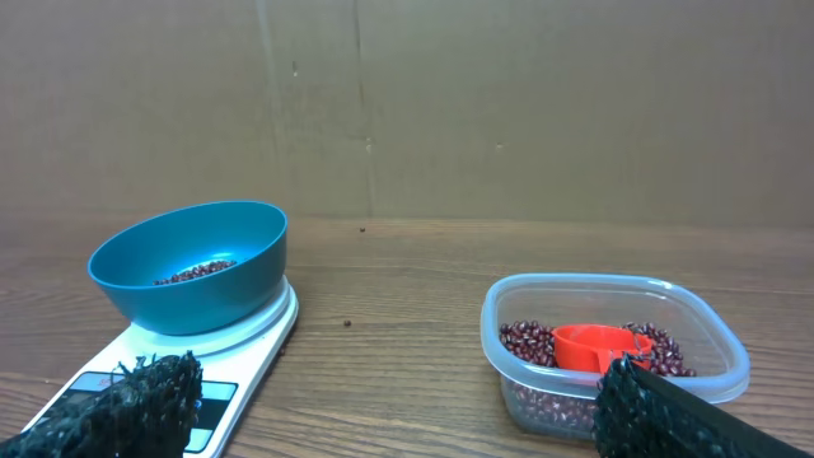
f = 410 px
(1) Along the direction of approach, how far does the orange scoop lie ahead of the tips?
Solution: 170 mm
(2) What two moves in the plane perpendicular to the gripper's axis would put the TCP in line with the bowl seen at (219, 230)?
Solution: Left: 206 mm, down: 121 mm
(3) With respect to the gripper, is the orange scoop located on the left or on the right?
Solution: Right
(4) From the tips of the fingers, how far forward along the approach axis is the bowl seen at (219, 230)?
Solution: 338 mm
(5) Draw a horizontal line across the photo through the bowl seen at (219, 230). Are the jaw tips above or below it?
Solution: Below
